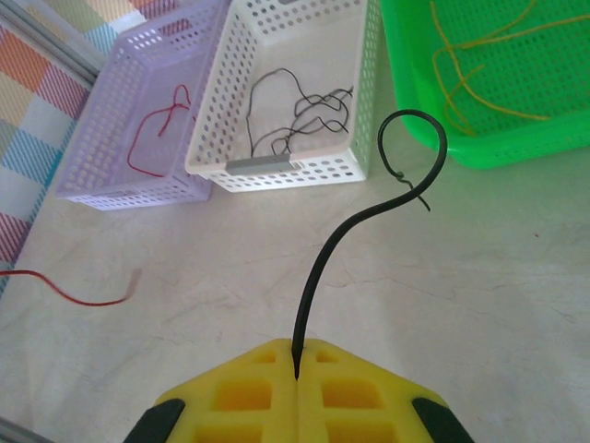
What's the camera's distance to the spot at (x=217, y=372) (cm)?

7.4

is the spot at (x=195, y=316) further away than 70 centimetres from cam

No

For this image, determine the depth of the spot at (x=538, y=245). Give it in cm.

30.7

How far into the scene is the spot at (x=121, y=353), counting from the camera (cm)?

47.5

